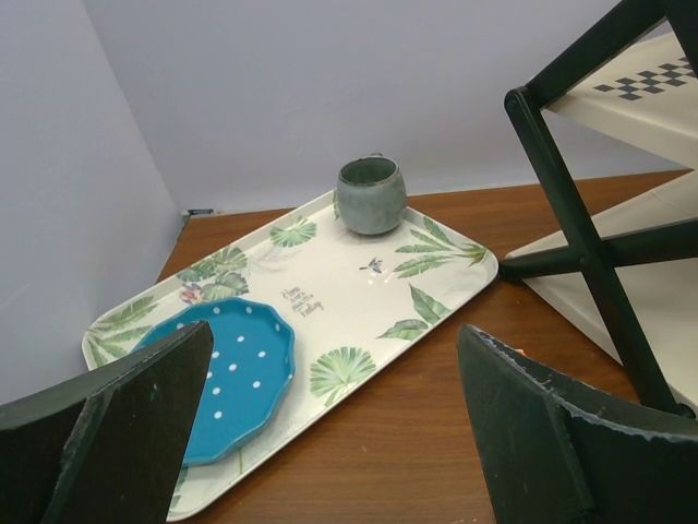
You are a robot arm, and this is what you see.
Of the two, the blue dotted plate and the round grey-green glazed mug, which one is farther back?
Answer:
the round grey-green glazed mug
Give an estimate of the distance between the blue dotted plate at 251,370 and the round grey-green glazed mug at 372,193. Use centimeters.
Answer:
25.7 cm
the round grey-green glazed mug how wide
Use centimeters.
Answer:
9.3 cm
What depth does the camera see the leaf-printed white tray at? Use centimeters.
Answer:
51.0 cm
